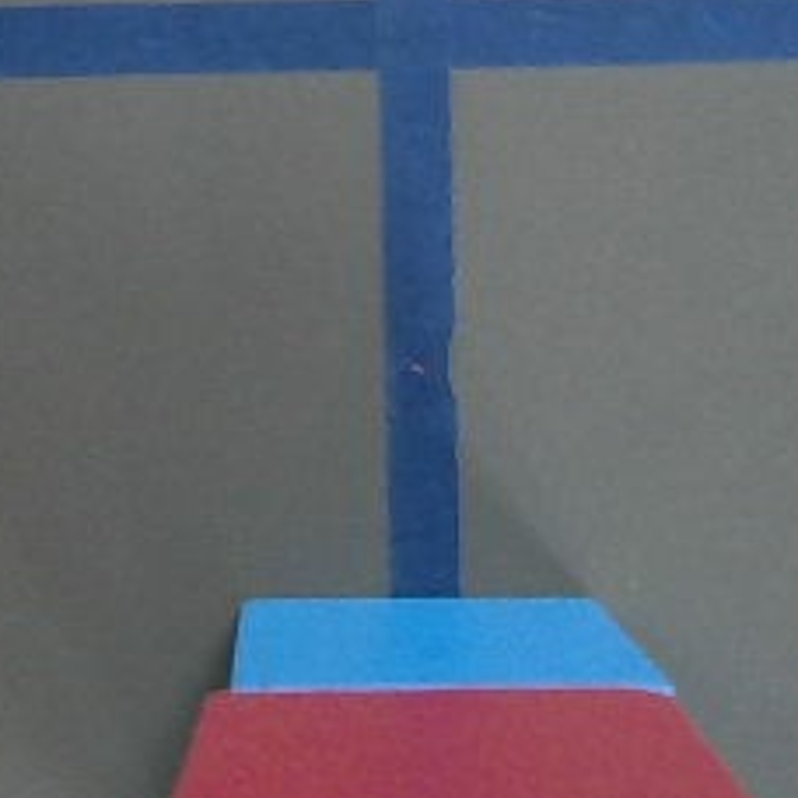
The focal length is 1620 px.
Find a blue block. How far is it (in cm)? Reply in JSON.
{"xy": [320, 621], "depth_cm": 21.6}
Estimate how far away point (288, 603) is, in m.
0.225
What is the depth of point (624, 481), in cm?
22.8
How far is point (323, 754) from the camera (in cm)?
15.3
